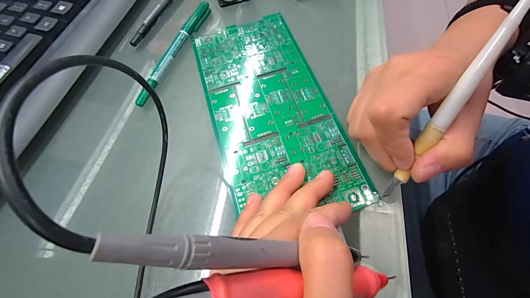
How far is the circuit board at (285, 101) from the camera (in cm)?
22.5
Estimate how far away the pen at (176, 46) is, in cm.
25.7
